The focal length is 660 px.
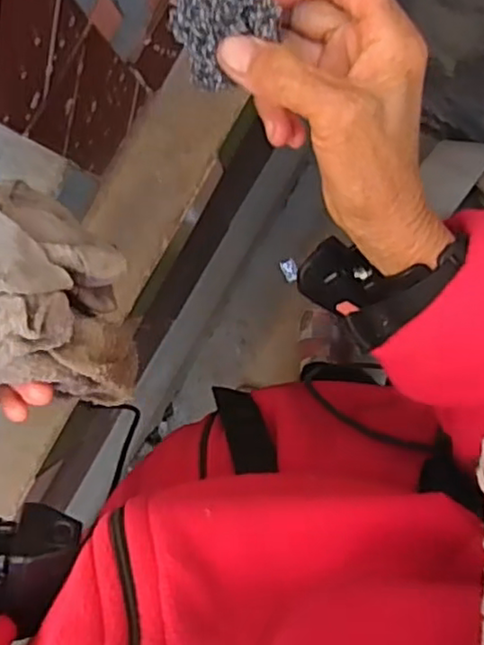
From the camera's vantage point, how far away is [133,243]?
540mm

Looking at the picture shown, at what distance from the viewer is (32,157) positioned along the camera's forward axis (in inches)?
18.32

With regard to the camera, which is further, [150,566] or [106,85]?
[106,85]

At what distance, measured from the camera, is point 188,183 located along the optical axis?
1.768 feet

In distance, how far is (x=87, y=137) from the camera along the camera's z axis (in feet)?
1.492

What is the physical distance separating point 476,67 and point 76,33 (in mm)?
797

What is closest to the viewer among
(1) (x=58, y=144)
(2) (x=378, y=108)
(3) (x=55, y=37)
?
(2) (x=378, y=108)

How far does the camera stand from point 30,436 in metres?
0.592

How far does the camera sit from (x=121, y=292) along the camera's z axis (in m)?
0.542

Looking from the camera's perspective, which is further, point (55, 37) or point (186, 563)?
point (55, 37)

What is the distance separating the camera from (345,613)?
23.1cm

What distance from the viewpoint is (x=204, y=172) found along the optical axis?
0.538 m

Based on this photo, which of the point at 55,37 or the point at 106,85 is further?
the point at 106,85

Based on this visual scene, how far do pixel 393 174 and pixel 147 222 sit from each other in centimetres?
29.8

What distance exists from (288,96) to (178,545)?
193mm

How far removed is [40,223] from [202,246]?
0.900 m

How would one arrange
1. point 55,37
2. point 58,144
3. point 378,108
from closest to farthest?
1. point 378,108
2. point 55,37
3. point 58,144

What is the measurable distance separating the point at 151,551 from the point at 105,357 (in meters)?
0.092

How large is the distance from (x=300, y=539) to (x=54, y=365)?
129 millimetres

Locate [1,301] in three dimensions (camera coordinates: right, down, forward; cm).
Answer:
(-9.5, -0.8, 27.0)

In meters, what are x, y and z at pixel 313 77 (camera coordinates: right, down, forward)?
(0.029, -0.098, 0.261)

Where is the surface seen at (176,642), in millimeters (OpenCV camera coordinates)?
(-22, 113, 235)

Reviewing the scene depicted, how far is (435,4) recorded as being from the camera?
0.904 metres
